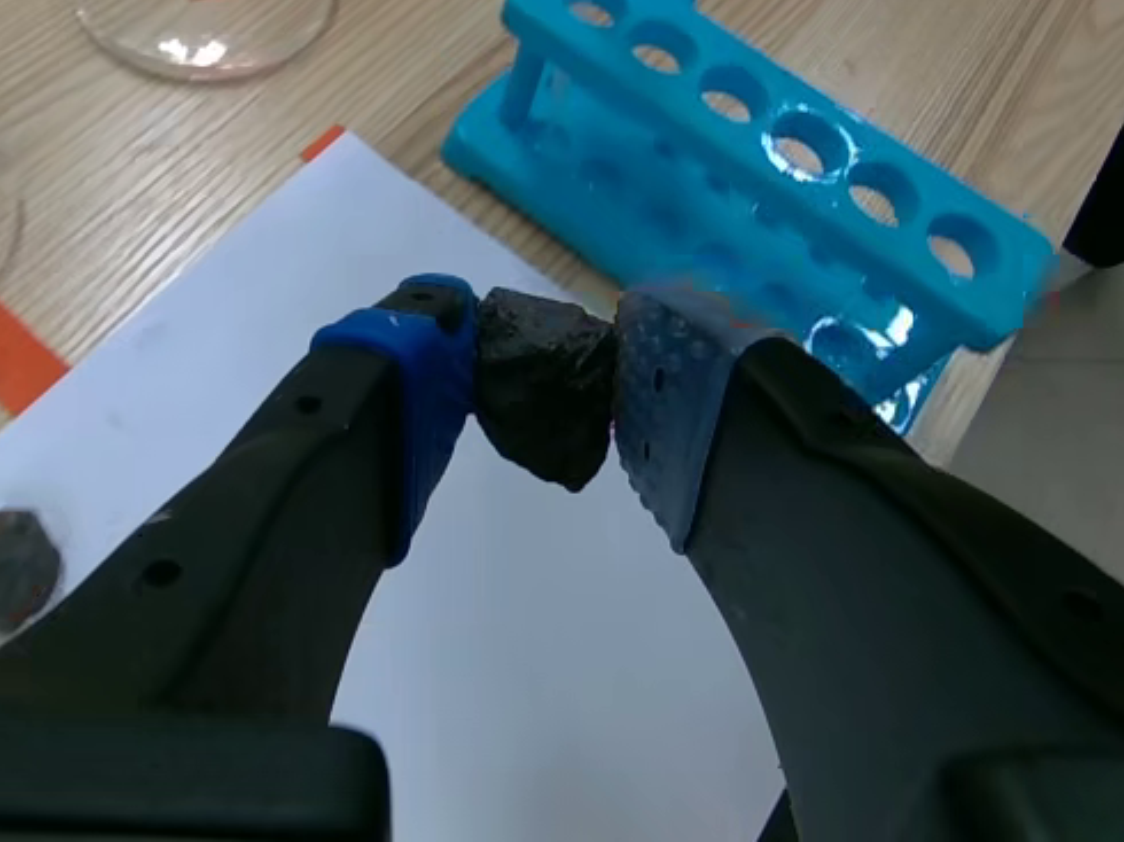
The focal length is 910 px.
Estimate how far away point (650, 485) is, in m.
0.139
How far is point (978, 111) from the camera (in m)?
0.342
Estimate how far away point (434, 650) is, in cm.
22.7
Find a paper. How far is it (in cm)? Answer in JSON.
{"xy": [551, 687], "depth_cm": 22.7}
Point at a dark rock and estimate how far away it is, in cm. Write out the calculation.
Location: (544, 354)
Opposite edges: (535, 473), (550, 301)
Span in pixels = √((550 − 535)² + (473 − 301)²) = 173 px
Actual span ≈ 2.8 cm
Distance from the camera = focal length × actual span / span in pixels = 910 × 2.8 / 173 = 14.7 cm
